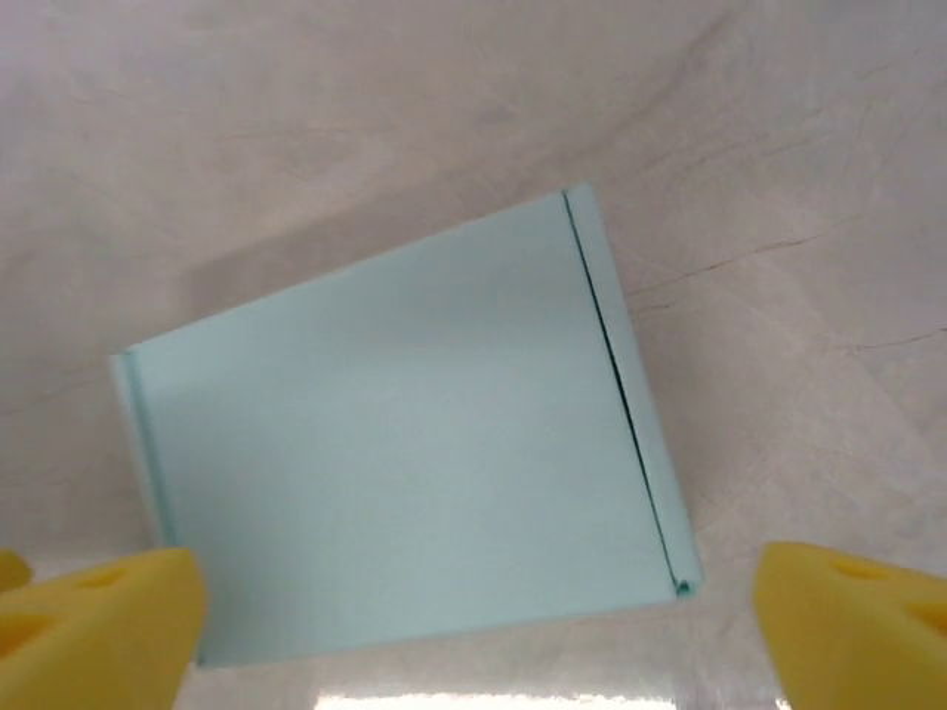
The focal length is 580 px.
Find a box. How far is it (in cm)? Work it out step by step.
Pixel: (400, 444)
Opposite edges: (347, 268), (452, 632)
Size in pixels = sqrt((452 - 347)^2 + (632 - 268)^2) = 379 px
Actual size: about 10.0 cm
Depth = focal length * actual size / size in pixels = 580 * 10.0 / 379 = 15.3 cm
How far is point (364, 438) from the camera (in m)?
0.157
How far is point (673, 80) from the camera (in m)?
0.174
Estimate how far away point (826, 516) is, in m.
0.162
